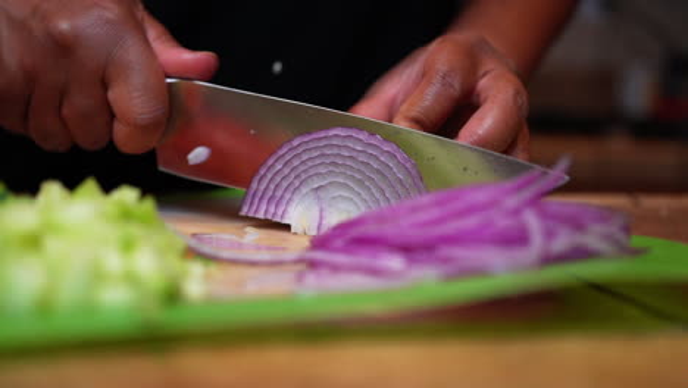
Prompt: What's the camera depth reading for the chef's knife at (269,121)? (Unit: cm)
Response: From where the picture was taken, the chef's knife at (269,121) is about 58.6 centimeters away.

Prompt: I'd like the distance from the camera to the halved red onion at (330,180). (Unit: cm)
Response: From where the picture was taken, the halved red onion at (330,180) is about 55.3 centimeters away.

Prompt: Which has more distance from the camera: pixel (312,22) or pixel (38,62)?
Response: Between pixel (38,62) and pixel (312,22), the greater distance from the camera belongs to pixel (312,22).

